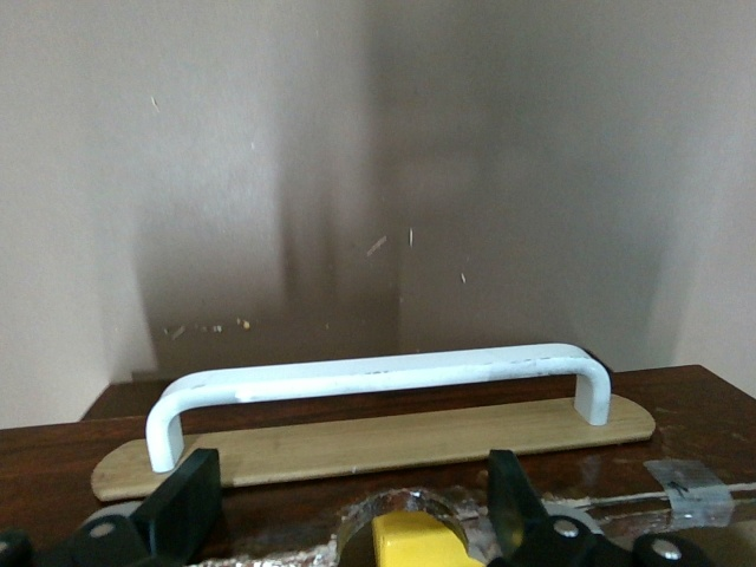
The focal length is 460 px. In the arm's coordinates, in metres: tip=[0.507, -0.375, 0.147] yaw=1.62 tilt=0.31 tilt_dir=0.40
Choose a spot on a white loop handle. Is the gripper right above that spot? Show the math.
White loop handle: pixel (378, 384)
Spot straight below the gripper: (352, 461)
Error right in the picture ≈ 0.010 m
Error up in the picture ≈ 0.030 m
Picture right, in the arm's axes = (cos(yaw), sin(yaw)) = (cos(1.62), sin(1.62)) = (-0.049, 0.999)
Picture up, in the arm's axes = (-sin(yaw), cos(yaw)) = (-0.999, -0.049)
Move = error right × picture right + error up × picture up = 0.010 × (-0.049, 0.999) + 0.030 × (-0.999, -0.049) = (-0.030, 0.009) m
Goal = tip + move = (0.507, -0.375) + (-0.030, 0.009) = (0.477, -0.366) m
Length of the move = √((-0.030)² + 0.009²) = 0.031 m
Lined up (within 0.02 m)? 0.031 ≥ 0.02, so no
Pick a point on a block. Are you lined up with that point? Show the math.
Block: pixel (423, 540)
Spot straight below the gripper: (352, 461)
Error right in the picture ≈ 0.022 m
Error up in the picture ≈ -0.017 m
Picture right, in the arm's axes = (cos(yaw), sin(yaw)) = (cos(1.62), sin(1.62)) = (-0.049, 0.999)
Picture up, in the arm's axes = (-sin(yaw), cos(yaw)) = (-0.999, -0.049)
Move = error right × picture right + error up × picture up = 0.022 × (-0.049, 0.999) + (-0.017) × (-0.999, -0.049) = (0.016, 0.023) m
Goal = tip + move = (0.507, -0.375) + (0.016, 0.023) = (0.523, -0.352) m
Length of the move = √(0.016² + 0.023²) = 0.028 m
Lined up (within 0.02 m)? 0.028 ≥ 0.02, so no
